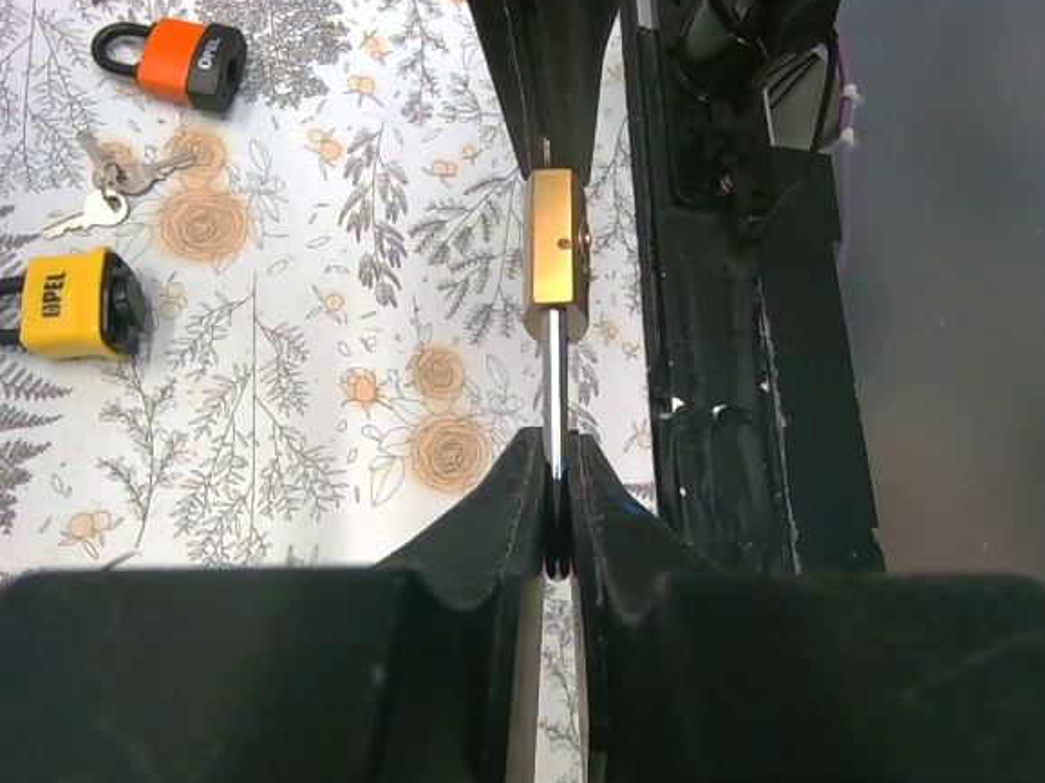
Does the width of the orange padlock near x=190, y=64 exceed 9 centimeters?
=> no
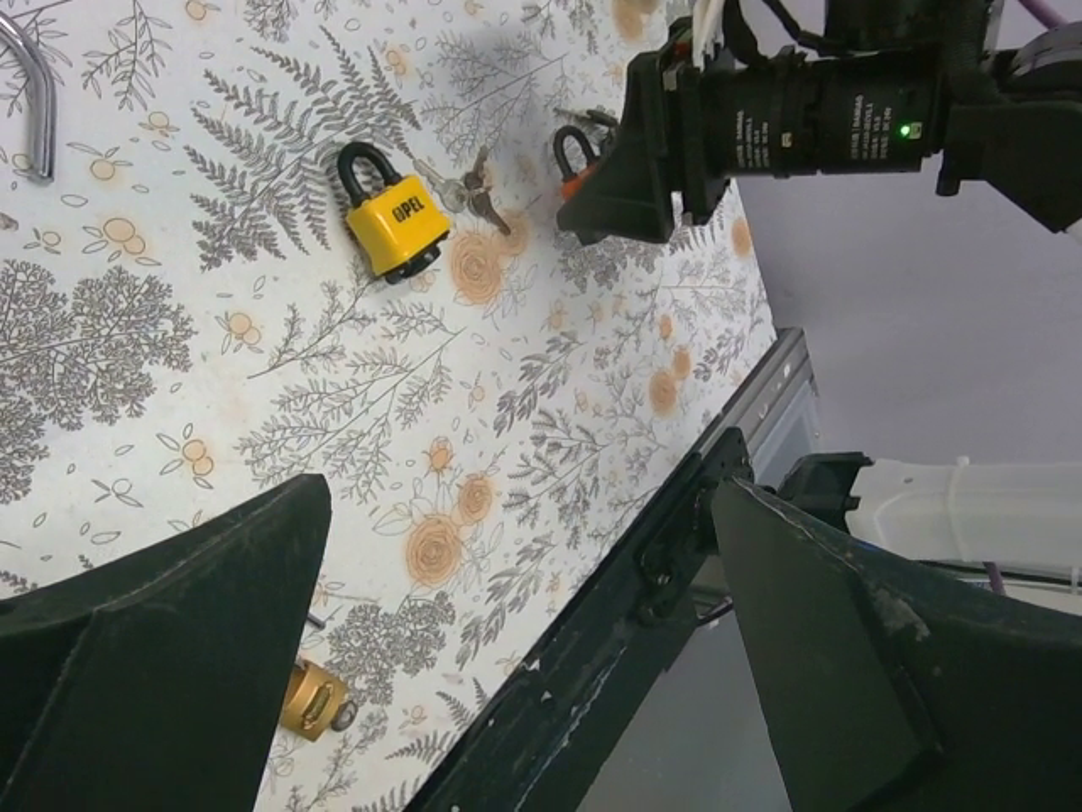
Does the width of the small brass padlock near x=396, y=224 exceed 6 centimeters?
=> no
